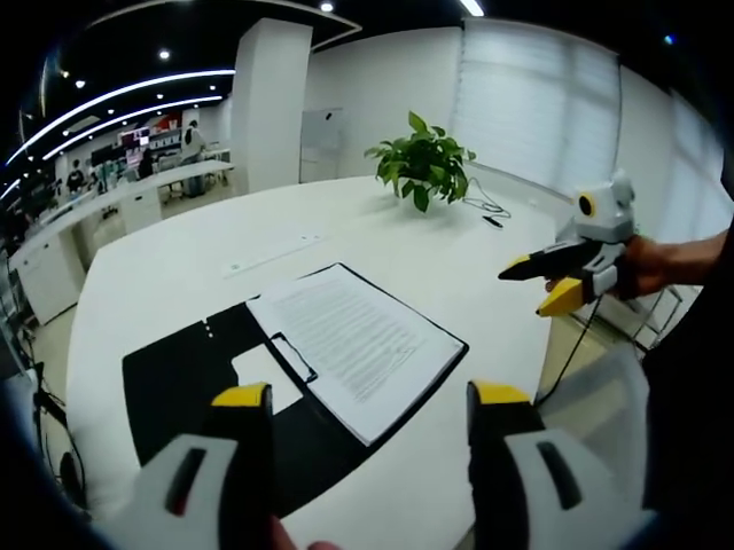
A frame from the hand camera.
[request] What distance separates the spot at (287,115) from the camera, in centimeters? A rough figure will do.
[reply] 231 centimeters.
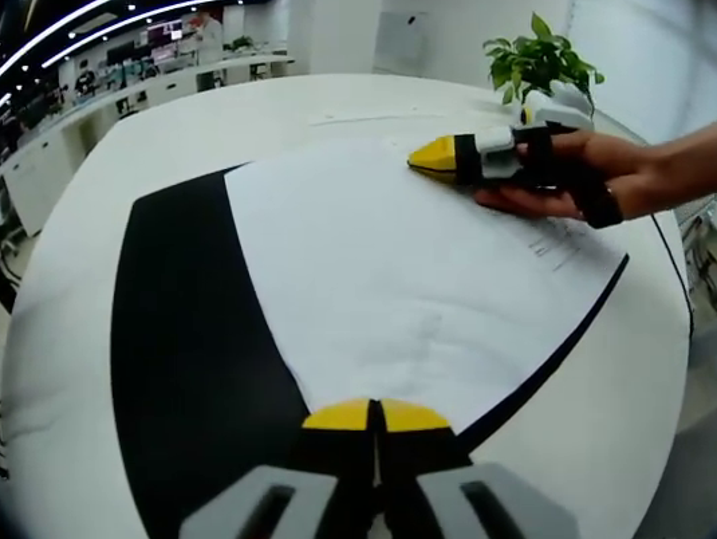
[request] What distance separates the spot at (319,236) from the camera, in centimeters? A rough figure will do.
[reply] 20 centimeters.
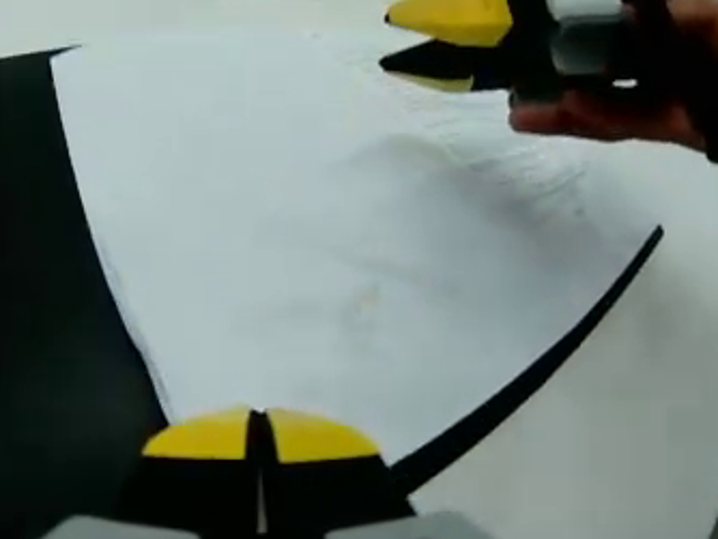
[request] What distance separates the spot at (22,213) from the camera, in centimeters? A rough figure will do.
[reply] 15 centimeters.
